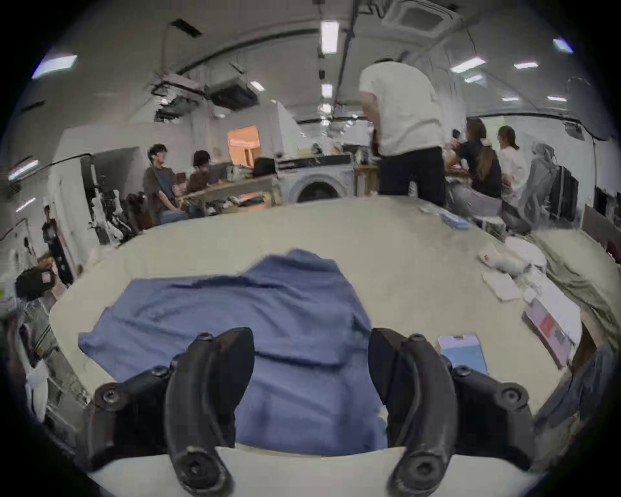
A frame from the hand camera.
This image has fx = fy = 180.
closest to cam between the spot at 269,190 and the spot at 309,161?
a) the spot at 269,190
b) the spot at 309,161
b)
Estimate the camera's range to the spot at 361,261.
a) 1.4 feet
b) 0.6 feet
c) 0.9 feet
a)
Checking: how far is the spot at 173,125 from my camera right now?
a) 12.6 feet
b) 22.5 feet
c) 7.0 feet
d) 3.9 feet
a)
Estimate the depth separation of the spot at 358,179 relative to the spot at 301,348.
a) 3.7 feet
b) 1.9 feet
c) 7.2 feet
a)
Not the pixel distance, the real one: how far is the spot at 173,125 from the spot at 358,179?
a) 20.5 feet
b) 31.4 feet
a)
